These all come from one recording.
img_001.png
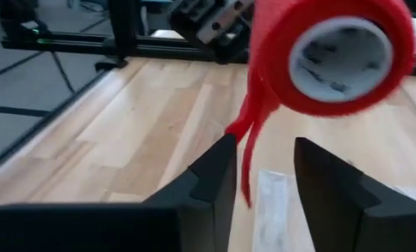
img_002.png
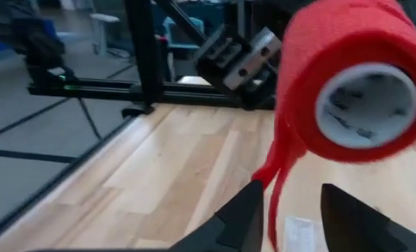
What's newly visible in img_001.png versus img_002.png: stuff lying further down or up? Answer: down
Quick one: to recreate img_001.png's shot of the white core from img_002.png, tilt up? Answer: no
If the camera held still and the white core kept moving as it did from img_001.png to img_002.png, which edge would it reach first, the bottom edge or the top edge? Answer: the bottom edge
